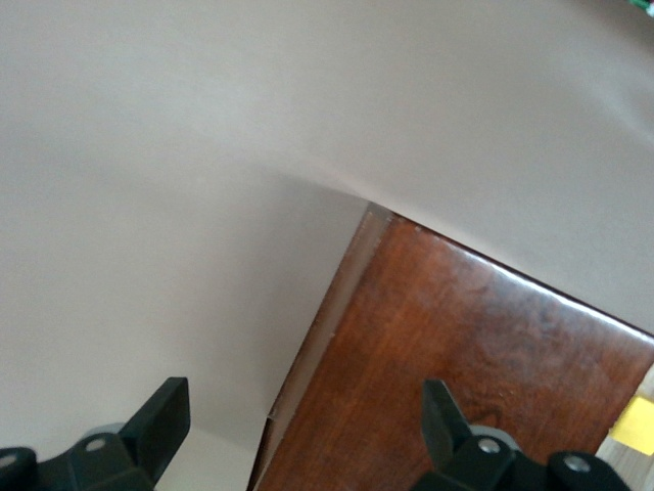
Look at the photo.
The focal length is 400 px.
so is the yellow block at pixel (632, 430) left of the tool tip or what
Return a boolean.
false
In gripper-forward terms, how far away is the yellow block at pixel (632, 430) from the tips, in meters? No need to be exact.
0.21
